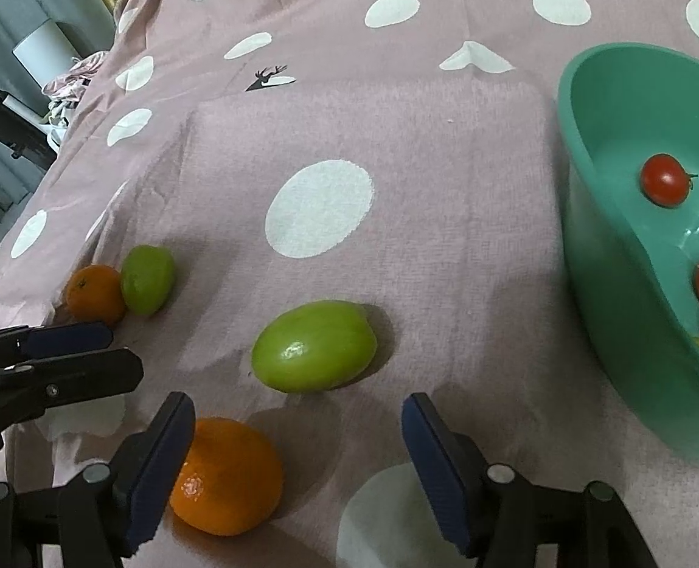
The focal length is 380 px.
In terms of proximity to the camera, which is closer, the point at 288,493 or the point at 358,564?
the point at 358,564

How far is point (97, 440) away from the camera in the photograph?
0.474ft

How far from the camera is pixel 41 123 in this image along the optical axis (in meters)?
0.554

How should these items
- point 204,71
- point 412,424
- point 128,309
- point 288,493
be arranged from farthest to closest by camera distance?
point 204,71 > point 128,309 > point 288,493 > point 412,424

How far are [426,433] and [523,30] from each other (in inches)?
15.47

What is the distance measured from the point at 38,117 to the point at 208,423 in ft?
4.921

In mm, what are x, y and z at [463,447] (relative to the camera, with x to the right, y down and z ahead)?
(31, 42, 88)

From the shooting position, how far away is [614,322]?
0.097 metres

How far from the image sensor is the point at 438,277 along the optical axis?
16.1cm

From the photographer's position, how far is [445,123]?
209 mm

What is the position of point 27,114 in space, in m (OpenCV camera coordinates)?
(-1.135, -0.655, 0.870)

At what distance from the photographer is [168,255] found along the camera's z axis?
21.0cm

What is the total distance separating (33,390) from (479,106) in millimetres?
261

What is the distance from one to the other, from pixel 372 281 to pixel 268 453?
0.091 meters

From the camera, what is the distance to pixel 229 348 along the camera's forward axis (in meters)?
0.184

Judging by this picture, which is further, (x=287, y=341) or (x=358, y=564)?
(x=287, y=341)

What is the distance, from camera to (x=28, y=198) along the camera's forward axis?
1.513 meters

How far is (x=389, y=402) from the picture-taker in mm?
142

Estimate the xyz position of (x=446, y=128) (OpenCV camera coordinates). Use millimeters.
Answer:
(61, -94, 208)

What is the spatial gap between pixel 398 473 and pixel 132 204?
0.839 feet

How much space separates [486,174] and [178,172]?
0.226 meters

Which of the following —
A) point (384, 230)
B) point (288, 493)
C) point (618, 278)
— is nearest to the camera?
point (618, 278)

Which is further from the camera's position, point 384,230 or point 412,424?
point 384,230
